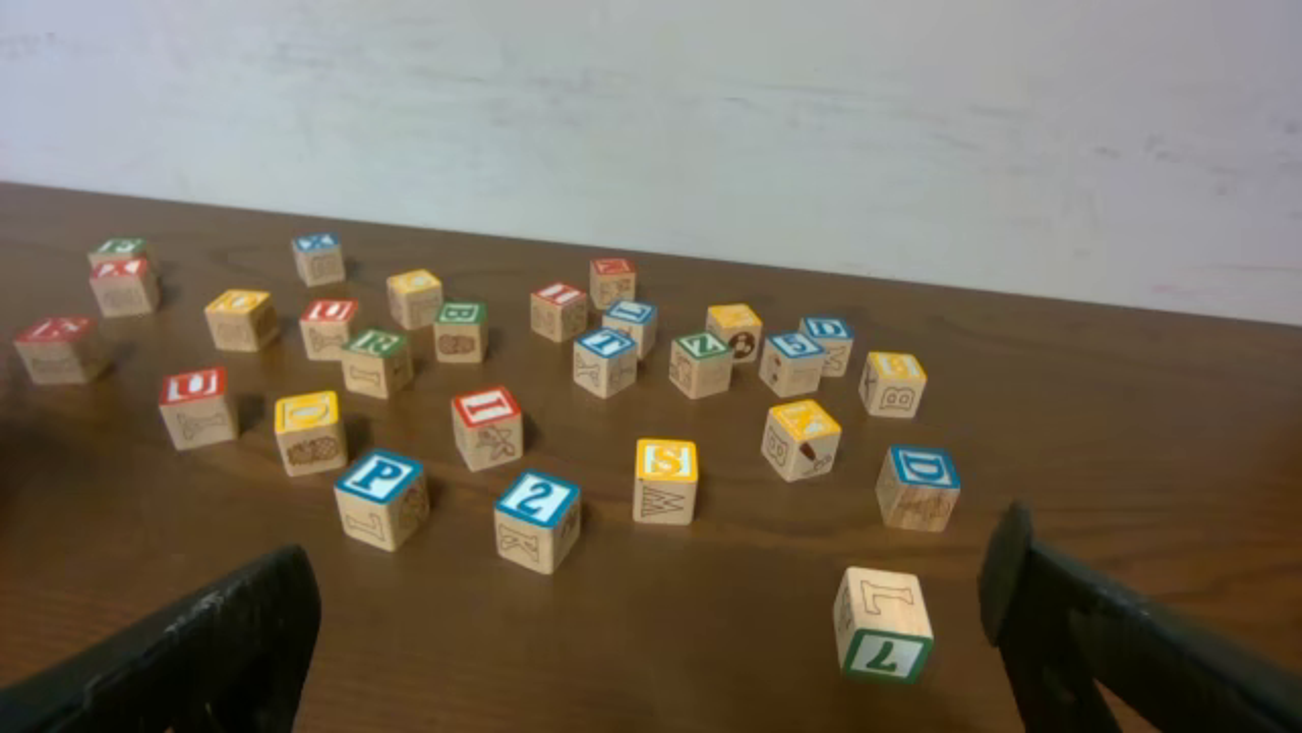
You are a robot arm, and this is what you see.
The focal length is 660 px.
The breadth of the cube at 536,512 is about 3.8 centimetres.
The yellow block at 306,410 lies at roughly 34.0 centimetres from the camera.
